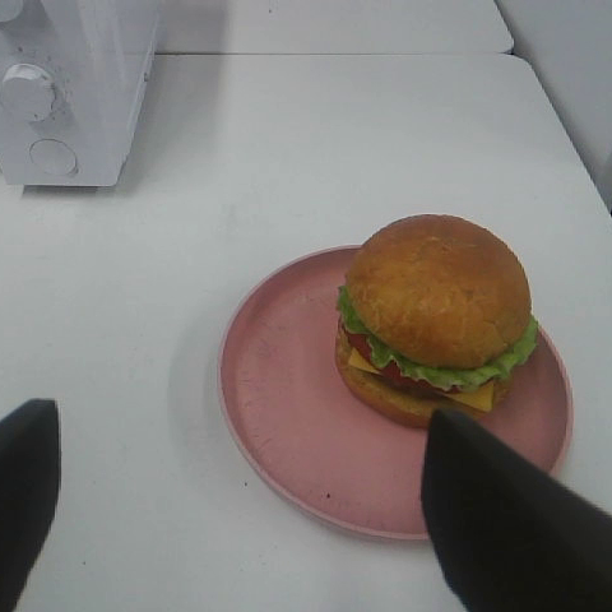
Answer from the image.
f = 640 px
The distance from the fingertips to the burger at pixel [435, 319] is 228mm.
Ignoring sideways offset, the pink plate at pixel [281, 397] is ahead of the fingertips along the tool axis by 238mm.
The pink plate at pixel [281, 397] lies to the gripper's right.
